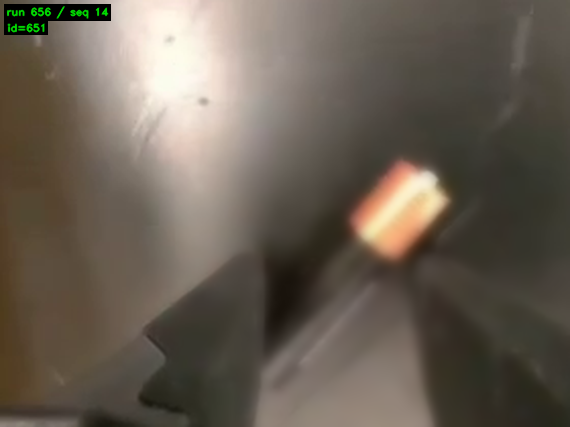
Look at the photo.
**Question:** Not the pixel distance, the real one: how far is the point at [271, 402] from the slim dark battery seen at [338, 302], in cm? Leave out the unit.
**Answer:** 2.4

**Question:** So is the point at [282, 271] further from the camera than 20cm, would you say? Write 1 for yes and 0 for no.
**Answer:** 0

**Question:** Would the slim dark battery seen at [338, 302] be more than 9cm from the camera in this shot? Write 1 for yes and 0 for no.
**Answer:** 1

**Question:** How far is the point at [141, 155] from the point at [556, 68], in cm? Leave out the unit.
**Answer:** 7.0

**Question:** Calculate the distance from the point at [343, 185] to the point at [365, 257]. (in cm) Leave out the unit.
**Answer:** 1.3

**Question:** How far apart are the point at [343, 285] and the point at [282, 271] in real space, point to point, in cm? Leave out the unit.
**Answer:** 1.1

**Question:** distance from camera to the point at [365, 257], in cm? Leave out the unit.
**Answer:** 11.4

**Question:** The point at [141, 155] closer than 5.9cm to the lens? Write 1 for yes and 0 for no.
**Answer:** 0

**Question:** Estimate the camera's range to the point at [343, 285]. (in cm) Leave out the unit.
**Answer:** 11.6

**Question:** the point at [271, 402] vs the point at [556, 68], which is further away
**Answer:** point at [271, 402]

